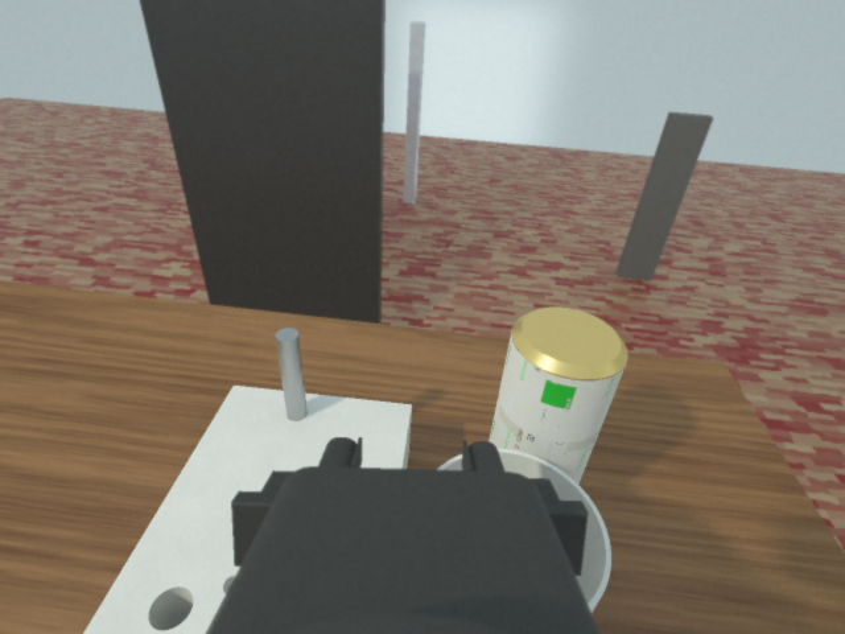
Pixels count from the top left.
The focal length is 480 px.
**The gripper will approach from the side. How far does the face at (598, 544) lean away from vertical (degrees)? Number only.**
2

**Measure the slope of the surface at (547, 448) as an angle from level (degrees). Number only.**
90

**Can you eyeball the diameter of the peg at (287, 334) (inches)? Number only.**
0.5

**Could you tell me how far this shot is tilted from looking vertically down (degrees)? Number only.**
55

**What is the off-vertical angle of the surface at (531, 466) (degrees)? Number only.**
1

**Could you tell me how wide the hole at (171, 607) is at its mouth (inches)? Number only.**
0.7

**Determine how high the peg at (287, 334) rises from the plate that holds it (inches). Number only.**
2.3

